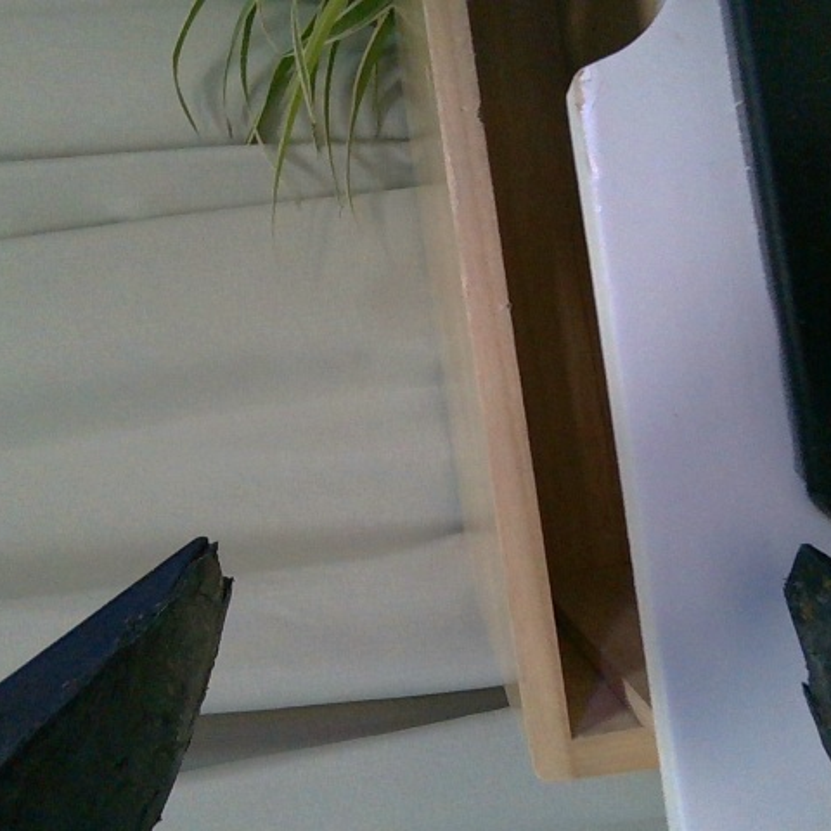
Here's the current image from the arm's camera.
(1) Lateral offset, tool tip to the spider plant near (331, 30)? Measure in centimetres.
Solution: Left by 6.9 cm
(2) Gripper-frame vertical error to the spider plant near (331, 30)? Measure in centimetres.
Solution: Up by 6.6 cm
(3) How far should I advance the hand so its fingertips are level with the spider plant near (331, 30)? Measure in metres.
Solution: 0.385 m
